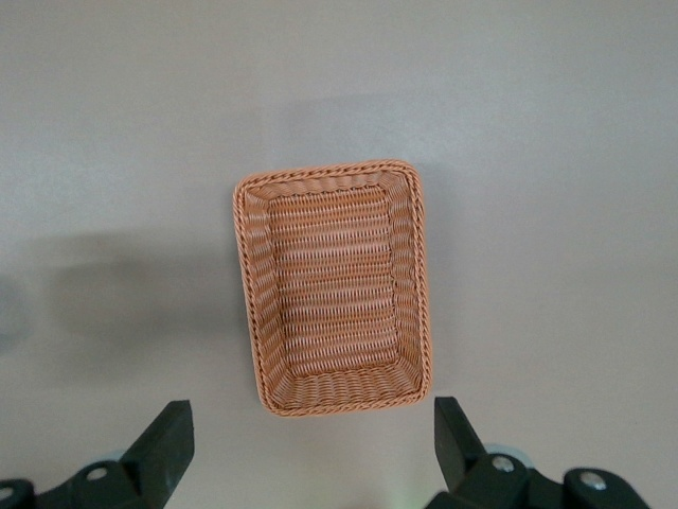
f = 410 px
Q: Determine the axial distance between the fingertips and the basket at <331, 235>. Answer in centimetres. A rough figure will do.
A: 44
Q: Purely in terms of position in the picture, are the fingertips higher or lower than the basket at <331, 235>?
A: lower
